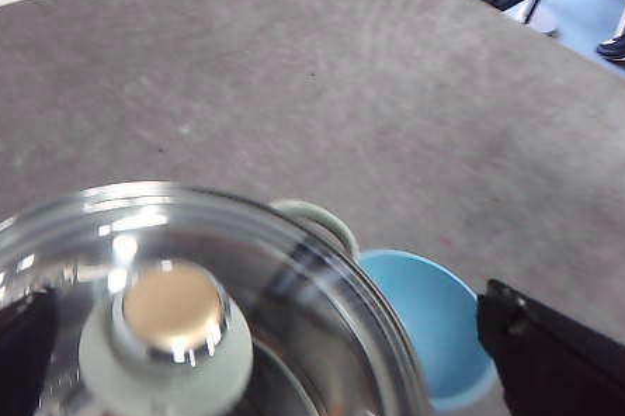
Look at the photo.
Question: Of two statements, 'the lid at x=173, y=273 is left of the centre' and 'the lid is right of the centre', which is false, the first or the second?
Answer: The second.

Question: Which way should the gripper drift, left or right, to bump into the lid?
Answer: Left.

